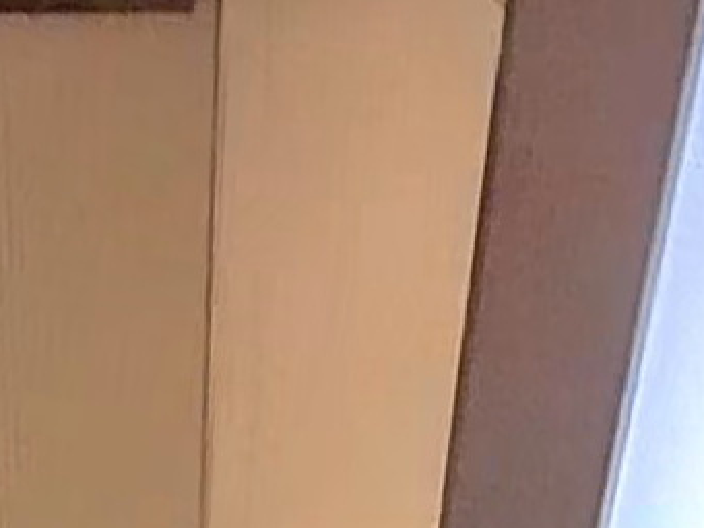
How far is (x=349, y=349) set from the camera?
171.3 centimetres

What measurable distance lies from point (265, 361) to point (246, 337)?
0.050m

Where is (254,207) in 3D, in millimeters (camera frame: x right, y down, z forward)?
(-108, -63, 1540)

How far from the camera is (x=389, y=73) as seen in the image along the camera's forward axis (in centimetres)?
125.7

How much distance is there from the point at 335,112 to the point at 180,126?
30.5cm

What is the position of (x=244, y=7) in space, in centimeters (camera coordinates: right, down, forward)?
(-9.6, -23.0, 122.8)

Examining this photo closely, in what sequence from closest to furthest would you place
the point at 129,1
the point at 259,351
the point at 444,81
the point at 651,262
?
1. the point at 651,262
2. the point at 129,1
3. the point at 444,81
4. the point at 259,351

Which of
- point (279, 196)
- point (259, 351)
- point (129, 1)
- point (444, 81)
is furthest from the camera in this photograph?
point (259, 351)

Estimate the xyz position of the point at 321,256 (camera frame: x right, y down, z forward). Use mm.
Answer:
(-35, -9, 1593)

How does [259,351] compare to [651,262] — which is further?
[259,351]

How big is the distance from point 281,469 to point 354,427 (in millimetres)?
131

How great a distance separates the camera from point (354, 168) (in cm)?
145.1

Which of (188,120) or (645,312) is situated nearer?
(645,312)

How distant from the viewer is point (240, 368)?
1734 mm

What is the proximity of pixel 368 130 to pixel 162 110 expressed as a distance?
13.99 inches

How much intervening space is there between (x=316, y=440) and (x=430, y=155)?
579 mm

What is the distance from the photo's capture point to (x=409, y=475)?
1.829 m

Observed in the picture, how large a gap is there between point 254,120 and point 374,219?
0.195 meters

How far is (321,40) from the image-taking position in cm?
123.2

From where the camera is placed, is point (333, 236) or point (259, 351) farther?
point (259, 351)

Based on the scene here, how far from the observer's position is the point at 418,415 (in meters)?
1.754

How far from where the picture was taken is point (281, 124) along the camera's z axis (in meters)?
1.393

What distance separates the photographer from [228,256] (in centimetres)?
162.3
